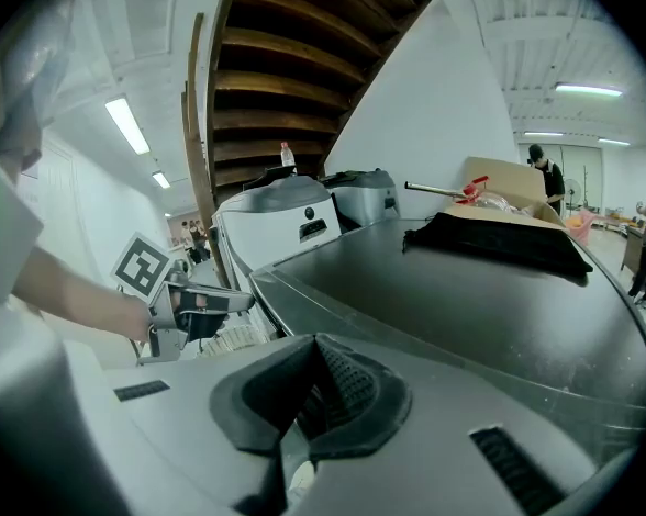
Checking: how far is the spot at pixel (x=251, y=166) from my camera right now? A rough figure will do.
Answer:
Looks like 141 centimetres.
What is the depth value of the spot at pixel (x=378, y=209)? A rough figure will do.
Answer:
The spot at pixel (x=378, y=209) sits about 105 centimetres away.
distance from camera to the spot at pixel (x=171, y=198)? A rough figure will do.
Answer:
Depth: 322 centimetres.
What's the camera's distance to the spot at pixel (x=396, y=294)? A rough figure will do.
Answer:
18 centimetres.
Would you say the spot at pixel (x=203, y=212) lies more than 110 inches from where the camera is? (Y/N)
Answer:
N
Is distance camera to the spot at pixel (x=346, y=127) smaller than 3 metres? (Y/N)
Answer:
Y
